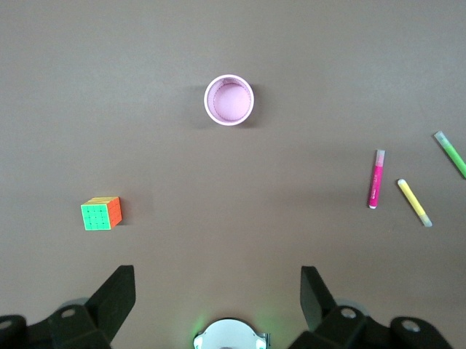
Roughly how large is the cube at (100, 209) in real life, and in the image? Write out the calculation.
Real size ≈ 7.3 cm
Edge pixels: (99, 197), (103, 229)
Size in pixels = √((103 − 99)² + (229 − 197)²) = 32 px
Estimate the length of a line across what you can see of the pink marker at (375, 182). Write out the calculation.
Real size ≈ 13.1 cm
Edge pixels: (372, 208), (381, 150)
Size in pixels = √((381 − 372)² + (208 − 150)²) = 59 px
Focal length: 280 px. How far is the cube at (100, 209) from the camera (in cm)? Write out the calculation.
Depth = focal length × real size ÷ size in pixels = 280 × 7.3 ÷ 32 = 63.9 cm
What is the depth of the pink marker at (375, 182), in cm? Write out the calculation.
Depth = focal length × real size ÷ size in pixels = 280 × 13.1 ÷ 59 = 62.2 cm
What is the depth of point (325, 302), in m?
0.12
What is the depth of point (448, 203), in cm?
62.9
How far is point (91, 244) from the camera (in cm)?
69.2
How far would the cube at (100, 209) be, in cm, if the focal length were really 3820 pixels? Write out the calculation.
Depth = focal length × real size ÷ size in pixels = 3820 × 7.3 ÷ 32 = 871.4 cm
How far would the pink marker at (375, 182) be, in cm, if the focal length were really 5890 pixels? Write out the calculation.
Depth = focal length × real size ÷ size in pixels = 5890 × 13.1 ÷ 59 = 1307.8 cm
